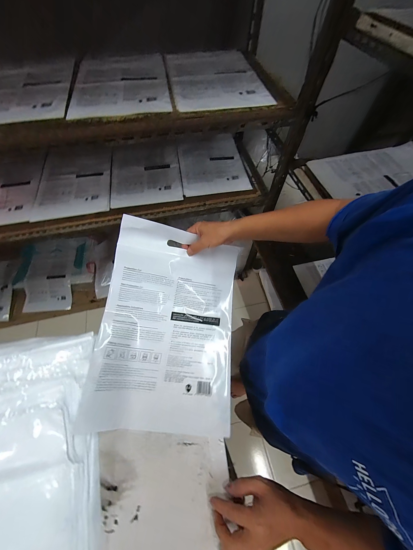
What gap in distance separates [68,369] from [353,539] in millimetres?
530

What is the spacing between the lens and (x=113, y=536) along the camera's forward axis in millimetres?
326

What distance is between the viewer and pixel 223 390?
1.425ft

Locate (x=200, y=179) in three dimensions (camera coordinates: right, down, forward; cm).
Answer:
(-2.6, -44.3, 93.4)

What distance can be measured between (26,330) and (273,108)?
1741mm

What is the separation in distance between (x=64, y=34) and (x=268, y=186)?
1038 millimetres

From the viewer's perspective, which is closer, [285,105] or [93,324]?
[285,105]

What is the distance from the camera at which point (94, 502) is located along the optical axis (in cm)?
33.6

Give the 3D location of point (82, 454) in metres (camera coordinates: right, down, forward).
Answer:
(-0.214, 0.311, 0.348)

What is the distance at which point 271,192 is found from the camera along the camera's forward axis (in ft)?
2.91

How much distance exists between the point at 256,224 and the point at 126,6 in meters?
0.89

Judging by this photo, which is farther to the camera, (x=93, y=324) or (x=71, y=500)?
(x=93, y=324)

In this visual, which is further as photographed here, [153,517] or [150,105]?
[150,105]

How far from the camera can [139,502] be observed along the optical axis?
1.134ft

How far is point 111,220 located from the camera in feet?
2.77

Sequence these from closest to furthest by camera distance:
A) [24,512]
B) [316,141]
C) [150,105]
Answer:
[24,512] → [150,105] → [316,141]

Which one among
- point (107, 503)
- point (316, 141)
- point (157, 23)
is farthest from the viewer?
point (316, 141)

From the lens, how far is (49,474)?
12.64 inches

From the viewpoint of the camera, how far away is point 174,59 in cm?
79.0

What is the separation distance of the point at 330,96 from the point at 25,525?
1.16 meters

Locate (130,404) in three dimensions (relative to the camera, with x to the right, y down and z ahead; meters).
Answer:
(-0.153, 0.262, 0.406)

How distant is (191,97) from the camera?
650mm

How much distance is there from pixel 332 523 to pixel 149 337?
43.0 cm
